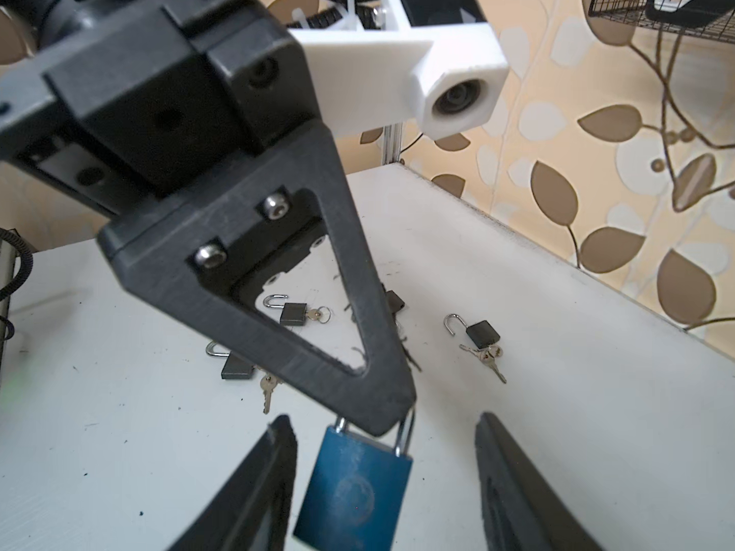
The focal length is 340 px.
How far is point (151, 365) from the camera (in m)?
0.370
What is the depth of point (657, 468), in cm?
32.6
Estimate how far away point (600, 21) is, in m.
0.484
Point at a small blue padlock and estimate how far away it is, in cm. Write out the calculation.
Position in the image: (360, 477)
Edges: (314, 466), (405, 489)
Size in the image = √((405 − 314)² + (489 − 466)²) = 94 px
Physical size ≈ 2.3 cm
Depth = focal length × physical size / size in the image = 340 × 2.3 / 94 = 8.3 cm
